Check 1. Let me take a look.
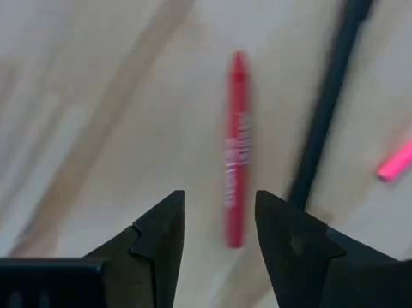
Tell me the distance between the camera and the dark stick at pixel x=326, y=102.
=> 5.0 in
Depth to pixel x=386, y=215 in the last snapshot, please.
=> 5.8 in
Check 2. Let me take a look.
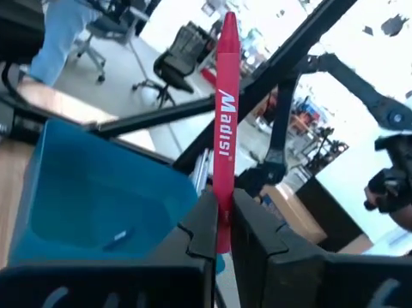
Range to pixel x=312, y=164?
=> 163.2 in
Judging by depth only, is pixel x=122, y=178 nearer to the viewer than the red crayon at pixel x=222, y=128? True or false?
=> False
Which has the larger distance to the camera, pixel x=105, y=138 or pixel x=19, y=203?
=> Pixel x=105, y=138
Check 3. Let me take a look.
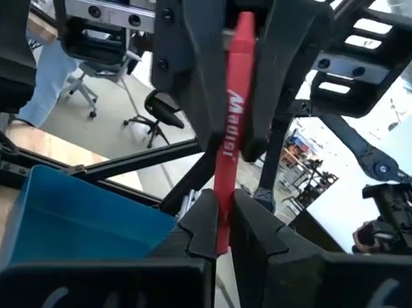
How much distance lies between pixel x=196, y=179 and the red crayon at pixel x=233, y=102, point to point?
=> 17.2 in
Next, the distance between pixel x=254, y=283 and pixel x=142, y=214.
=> 16.8 in
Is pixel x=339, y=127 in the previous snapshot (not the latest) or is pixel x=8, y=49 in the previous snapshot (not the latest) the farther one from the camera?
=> Pixel x=339, y=127 in the previous snapshot (not the latest)
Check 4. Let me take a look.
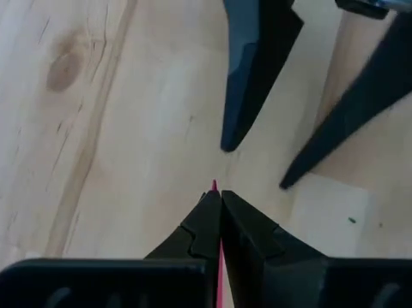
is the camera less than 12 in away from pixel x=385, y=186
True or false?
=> True
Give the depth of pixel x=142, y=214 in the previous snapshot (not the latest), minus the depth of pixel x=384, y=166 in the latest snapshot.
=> 11.7 in
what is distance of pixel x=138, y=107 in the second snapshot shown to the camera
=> 119.9 in
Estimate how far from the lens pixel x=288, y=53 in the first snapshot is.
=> 4.9 in
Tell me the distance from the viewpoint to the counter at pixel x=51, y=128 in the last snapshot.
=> 6.4 in
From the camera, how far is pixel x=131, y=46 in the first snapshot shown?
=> 4.4 in
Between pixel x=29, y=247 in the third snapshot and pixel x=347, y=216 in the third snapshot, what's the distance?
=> 124.6 in
